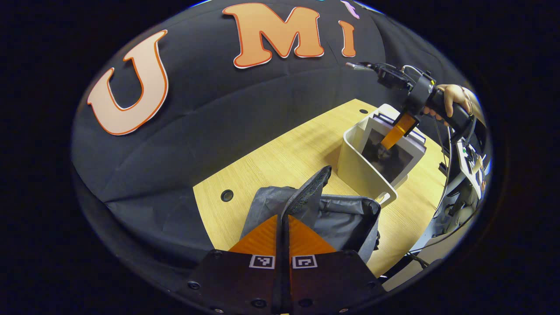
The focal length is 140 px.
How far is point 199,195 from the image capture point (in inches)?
20.26

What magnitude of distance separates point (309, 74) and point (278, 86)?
16.6cm

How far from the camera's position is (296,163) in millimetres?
549

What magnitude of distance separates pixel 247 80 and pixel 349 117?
622 mm

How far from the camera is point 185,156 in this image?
1.340 ft

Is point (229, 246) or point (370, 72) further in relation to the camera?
point (370, 72)

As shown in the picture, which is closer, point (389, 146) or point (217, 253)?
point (217, 253)

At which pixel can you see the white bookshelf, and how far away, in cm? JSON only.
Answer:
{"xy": [363, 168], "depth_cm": 32.7}

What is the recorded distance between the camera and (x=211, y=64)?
0.245m

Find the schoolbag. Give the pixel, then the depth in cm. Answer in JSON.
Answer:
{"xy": [332, 218], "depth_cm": 35.0}

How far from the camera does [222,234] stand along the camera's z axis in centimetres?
38.6

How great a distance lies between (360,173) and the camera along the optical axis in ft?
1.141

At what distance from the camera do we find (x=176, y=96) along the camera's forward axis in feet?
0.820

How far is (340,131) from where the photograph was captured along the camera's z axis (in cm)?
63.4

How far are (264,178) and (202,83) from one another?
42.5 centimetres

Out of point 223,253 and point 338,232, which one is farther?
point 338,232

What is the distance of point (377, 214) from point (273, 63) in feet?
1.958

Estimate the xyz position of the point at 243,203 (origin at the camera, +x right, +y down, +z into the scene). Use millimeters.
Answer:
(-127, 173, 466)

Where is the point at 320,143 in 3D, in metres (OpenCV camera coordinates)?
(0.185, -0.087, 0.602)

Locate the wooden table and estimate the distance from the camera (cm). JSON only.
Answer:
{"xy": [280, 162], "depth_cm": 56.8}
